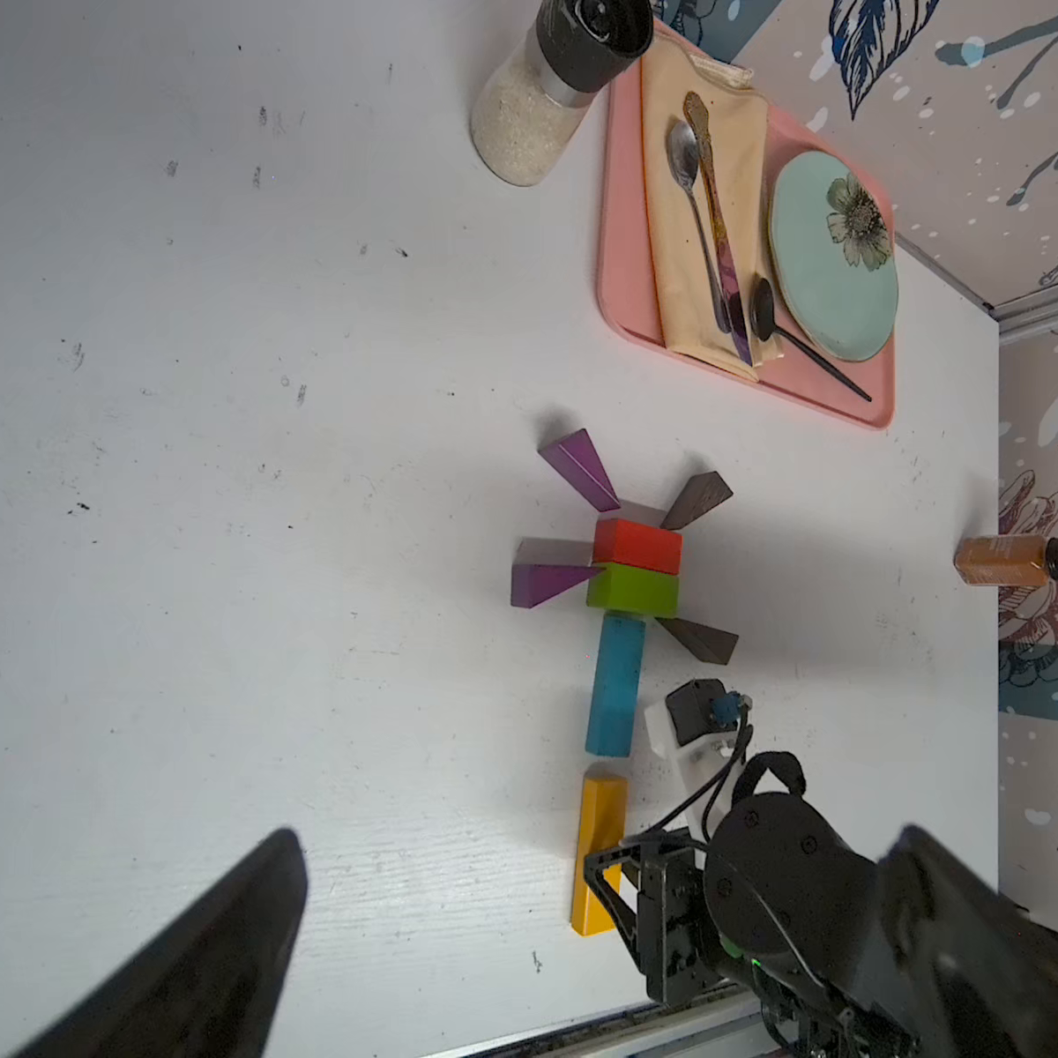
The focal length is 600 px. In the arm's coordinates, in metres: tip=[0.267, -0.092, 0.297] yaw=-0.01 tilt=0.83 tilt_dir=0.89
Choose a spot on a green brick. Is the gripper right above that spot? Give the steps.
Green brick: pixel (629, 589)
Spot straight below the gripper: (304, 678)
Error right in the image ~ 0.200 m
Error up in the image ~ 0.048 m
Image right, in the arm's axes = (cos(yaw), sin(yaw)) = (cos(-0.01), sin(-0.01)) = (1.000, -0.010)
Image up, in the arm's axes = (-sin(yaw), cos(yaw)) = (0.010, 1.000)
Move = error right * image right + error up * image up = 0.200 * (1.000, -0.010) + 0.048 * (0.010, 1.000) = (0.200, 0.046) m
New position = tip + move = (0.267, -0.092) + (0.200, 0.046) = (0.467, -0.046) m
Distance to move = sqrt(0.200**2 + 0.046**2) = 0.205 m
Lined up (within 0.02 m)? 0.205 >= 0.02, so no
